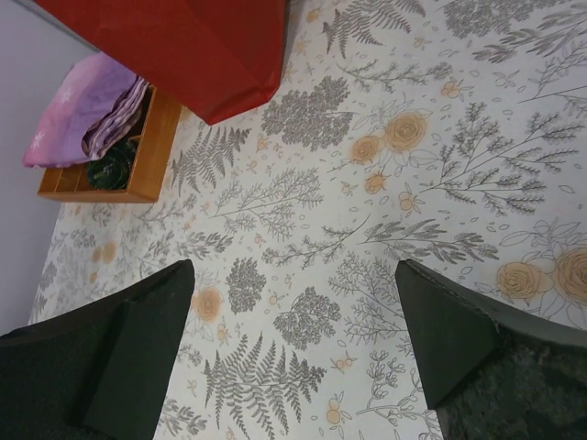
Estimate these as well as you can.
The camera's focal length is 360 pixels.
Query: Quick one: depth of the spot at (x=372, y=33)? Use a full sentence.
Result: The picture puts the spot at (x=372, y=33) at a depth of 0.384 m.
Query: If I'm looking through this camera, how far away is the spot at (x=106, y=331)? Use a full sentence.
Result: The spot at (x=106, y=331) lies at roughly 0.083 m from the camera.
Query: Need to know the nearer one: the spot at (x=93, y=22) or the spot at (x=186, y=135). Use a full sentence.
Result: Of the spot at (x=93, y=22) and the spot at (x=186, y=135), the lower depth value goes to the spot at (x=93, y=22).
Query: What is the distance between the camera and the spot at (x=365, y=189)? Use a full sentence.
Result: The estimated depth of the spot at (x=365, y=189) from the camera is 0.342 m.
